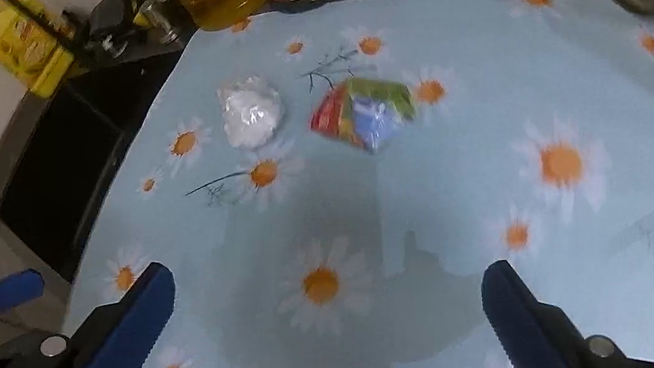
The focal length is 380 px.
Input: If a card slides sideways across the lens and the wrapper seen at (365, 114) is still visible after the wad seen at (252, 115) is hidden, which side did the card come from, right or left?
Output: left
Input: If you traced a finger across the picture starting from its left side, would it hit the wad seen at (252, 115) after the wrapper seen at (365, 114)?
Output: no
